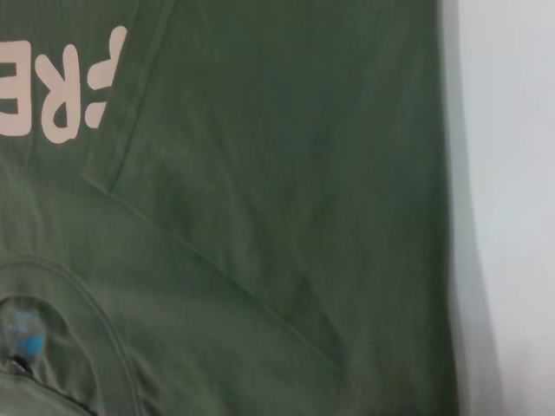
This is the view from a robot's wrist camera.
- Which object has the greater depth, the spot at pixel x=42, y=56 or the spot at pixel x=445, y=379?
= spot at pixel x=42, y=56
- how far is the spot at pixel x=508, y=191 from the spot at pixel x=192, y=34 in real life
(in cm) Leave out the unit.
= 15.3
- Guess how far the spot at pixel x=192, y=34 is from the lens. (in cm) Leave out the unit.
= 24.3
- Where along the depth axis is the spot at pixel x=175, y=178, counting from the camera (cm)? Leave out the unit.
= 25.2
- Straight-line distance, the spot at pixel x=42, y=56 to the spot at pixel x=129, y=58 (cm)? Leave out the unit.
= 6.8
